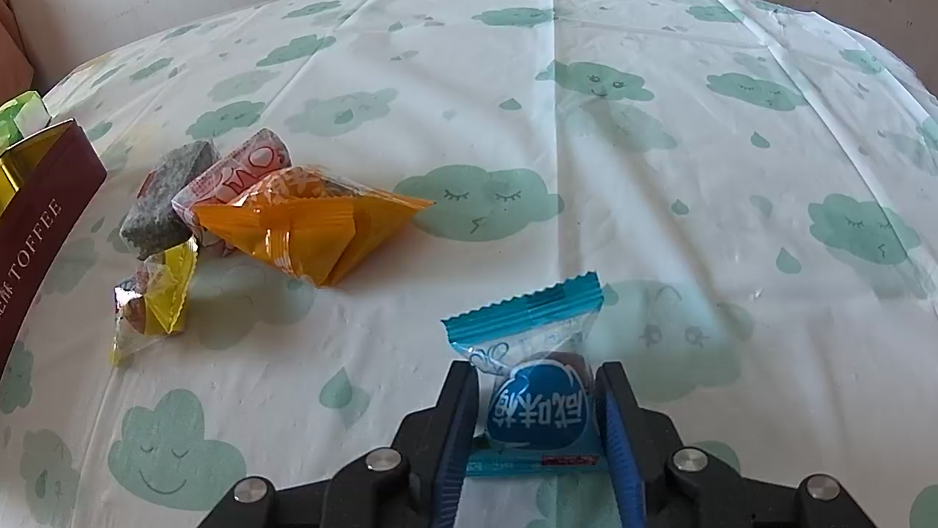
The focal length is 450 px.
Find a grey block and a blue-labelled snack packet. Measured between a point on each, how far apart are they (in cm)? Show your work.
Grey block: at (152, 226), depth ~ 14.1 cm
Blue-labelled snack packet: at (522, 345), depth ~ 11.5 cm
Offset in the image plane ~ 16.3 cm
Depth offset = 14.1 - 11.5 = 2.6 cm
Total distance = sqrt(offset in the image plane**2 + depth offset**2) = sqrt(16.3**2 + 2.6**2) = 16.5 cm
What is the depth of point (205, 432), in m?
0.112
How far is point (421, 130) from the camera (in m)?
0.212
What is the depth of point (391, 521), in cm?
6.5
